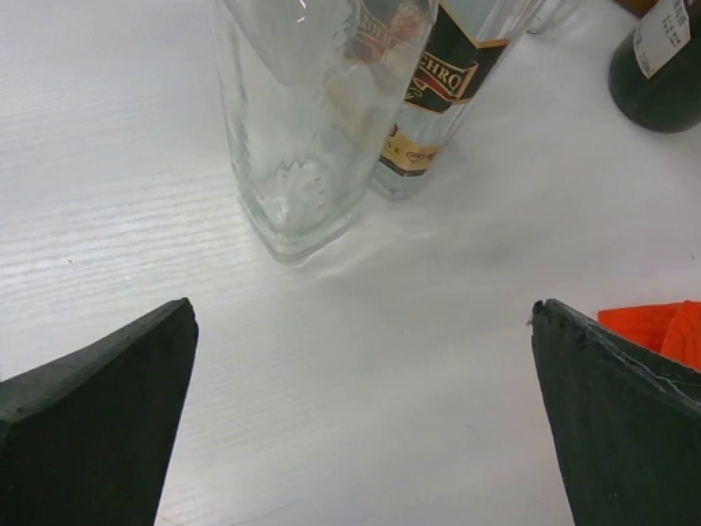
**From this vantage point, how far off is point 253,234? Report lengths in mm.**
roughly 329 millimeters

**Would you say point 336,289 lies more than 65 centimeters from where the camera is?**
no

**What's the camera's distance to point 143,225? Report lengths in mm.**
roughly 322 millimeters

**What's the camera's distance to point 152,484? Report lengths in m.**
roughly 0.122 meters

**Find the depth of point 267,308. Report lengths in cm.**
roughly 31.9 centimeters

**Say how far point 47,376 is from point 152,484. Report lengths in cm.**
roughly 3.7 centimeters

